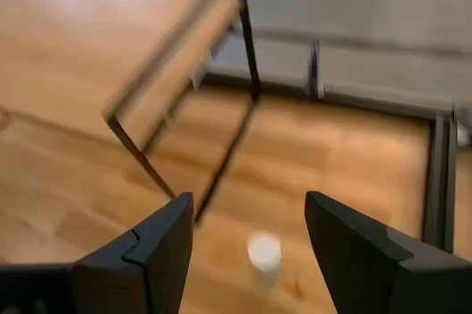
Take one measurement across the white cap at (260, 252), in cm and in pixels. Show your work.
Actual size: about 2.5 cm
Edge pixels: (248, 252), (280, 252)
Apparent size = 280 - 248 = 32 px
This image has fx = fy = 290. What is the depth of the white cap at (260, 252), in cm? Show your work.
Distance from the camera = focal length * actual size / apparent size = 290 * 2.5 / 32 = 22.7 cm
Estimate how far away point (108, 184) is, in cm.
36.6
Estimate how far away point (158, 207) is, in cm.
33.7
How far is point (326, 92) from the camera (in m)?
0.376
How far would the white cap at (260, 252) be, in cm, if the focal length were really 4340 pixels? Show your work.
Distance from the camera = focal length * actual size / apparent size = 4340 * 2.5 / 32 = 339.1 cm
